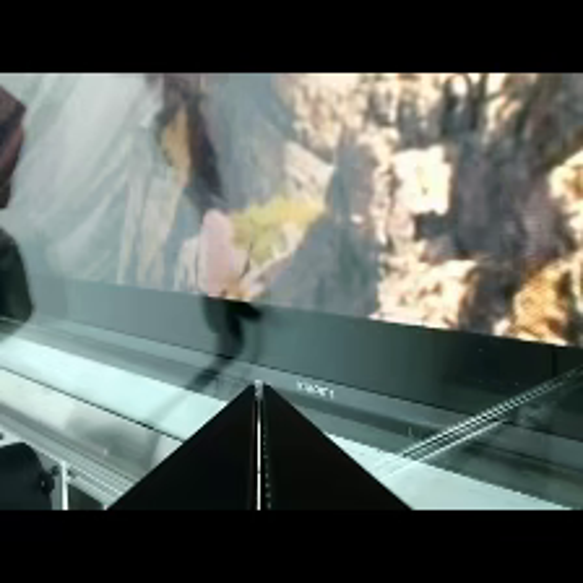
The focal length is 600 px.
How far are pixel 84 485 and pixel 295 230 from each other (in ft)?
1.116

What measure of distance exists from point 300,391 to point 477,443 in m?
0.123

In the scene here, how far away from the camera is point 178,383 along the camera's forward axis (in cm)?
47.9

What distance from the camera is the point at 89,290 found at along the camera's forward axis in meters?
0.585

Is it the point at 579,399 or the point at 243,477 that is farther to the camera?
the point at 579,399

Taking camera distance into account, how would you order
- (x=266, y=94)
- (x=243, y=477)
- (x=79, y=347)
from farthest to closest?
(x=79, y=347) → (x=266, y=94) → (x=243, y=477)

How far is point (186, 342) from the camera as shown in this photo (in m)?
0.486

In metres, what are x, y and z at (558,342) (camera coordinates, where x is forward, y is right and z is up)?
(0.284, 0.145, -0.009)

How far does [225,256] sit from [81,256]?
0.688ft

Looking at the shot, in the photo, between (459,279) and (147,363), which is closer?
(459,279)

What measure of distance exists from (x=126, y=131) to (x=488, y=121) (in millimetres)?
322

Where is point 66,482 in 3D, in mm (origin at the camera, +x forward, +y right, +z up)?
(596, -186, -159)

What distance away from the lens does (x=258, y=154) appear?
40.9 centimetres

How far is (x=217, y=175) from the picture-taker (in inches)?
17.34

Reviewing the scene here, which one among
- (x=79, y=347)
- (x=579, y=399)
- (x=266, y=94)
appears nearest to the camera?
(x=579, y=399)

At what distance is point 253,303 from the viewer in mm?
427

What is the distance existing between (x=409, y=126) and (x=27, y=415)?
1.730 feet

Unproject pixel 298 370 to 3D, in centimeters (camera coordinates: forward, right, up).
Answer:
(40.3, 3.1, -3.2)

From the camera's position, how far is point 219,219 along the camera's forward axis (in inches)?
17.47

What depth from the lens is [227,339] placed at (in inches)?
17.72

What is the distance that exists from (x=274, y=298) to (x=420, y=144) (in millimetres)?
141

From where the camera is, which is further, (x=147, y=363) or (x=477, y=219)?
(x=147, y=363)

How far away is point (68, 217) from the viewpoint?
602mm
